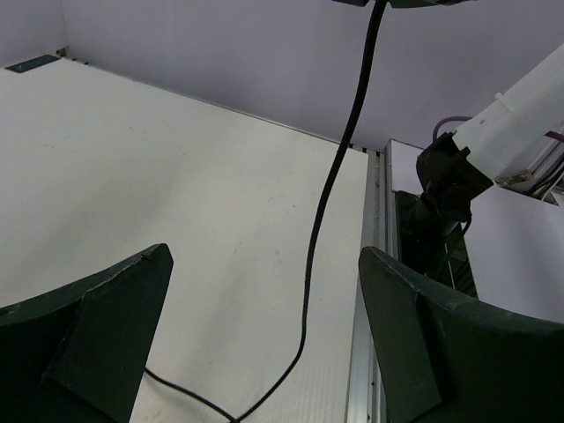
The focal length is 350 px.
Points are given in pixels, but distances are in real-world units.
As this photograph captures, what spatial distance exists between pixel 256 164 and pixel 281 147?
0.262ft

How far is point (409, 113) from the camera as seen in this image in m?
0.69

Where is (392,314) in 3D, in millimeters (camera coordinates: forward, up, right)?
(107, -31, 36)

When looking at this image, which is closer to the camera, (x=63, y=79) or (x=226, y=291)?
(x=226, y=291)

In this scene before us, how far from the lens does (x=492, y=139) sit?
388 mm

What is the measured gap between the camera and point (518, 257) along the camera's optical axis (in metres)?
0.55

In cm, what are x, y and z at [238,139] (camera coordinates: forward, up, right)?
(62.1, 13.5, -6.6)

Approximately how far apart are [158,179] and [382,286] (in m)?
0.43

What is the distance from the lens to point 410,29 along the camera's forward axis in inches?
23.76

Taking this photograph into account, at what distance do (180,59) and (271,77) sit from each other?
20.0 centimetres

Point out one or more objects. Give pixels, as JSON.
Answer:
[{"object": "cord", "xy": [325, 195]}]

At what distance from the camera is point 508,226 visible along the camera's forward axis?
604mm

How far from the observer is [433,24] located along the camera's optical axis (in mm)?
589

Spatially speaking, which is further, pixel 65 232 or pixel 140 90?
pixel 140 90

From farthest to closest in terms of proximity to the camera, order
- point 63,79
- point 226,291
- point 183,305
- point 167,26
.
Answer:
1. point 167,26
2. point 63,79
3. point 226,291
4. point 183,305

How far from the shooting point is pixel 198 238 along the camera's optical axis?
1.406ft

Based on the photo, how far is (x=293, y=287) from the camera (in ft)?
1.33

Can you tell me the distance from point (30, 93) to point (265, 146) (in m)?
0.41
